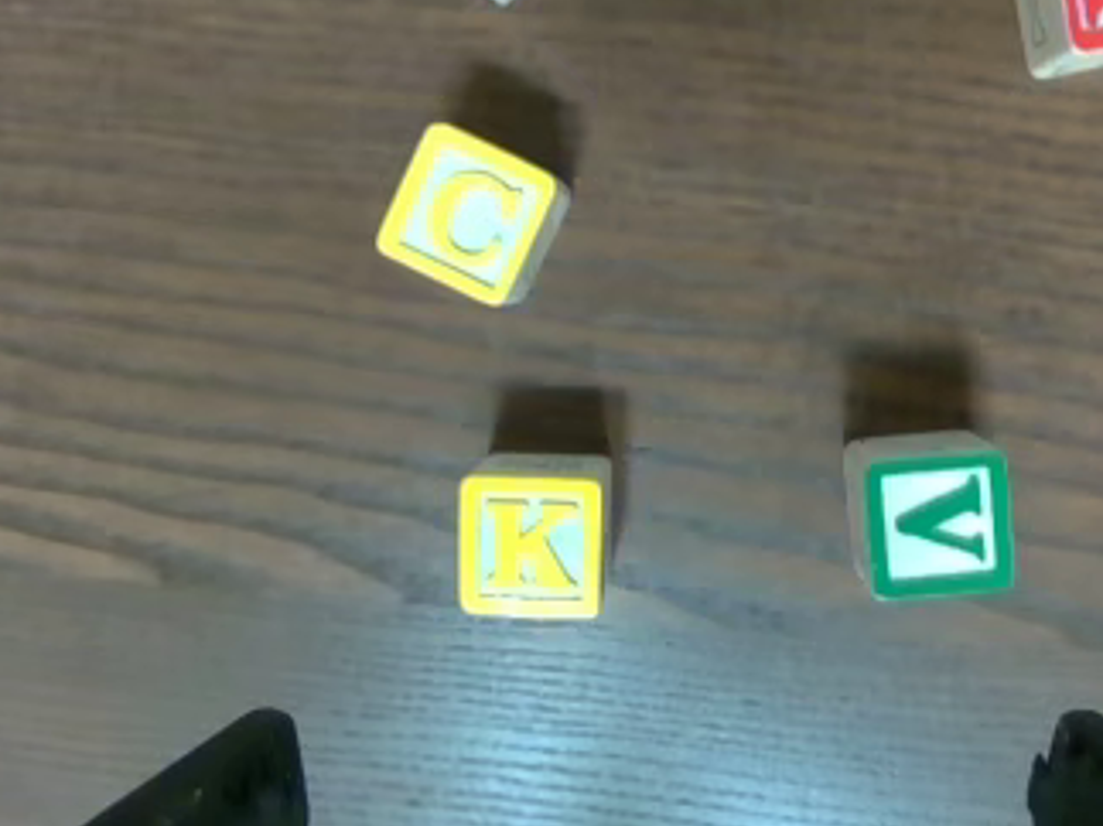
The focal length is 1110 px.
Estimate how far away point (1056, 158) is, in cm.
25.5
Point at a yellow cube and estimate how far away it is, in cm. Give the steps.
Location: (483, 206)
Edge pixels: (404, 184), (546, 252)
Apparent span = √((546 − 404)² + (252 − 184)²) = 157 px
True span ≈ 3.2 cm
Distance = focal length × true span / apparent span = 1110 × 3.2 / 157 = 22.6 cm
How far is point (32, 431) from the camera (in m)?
0.268
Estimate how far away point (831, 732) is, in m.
0.269
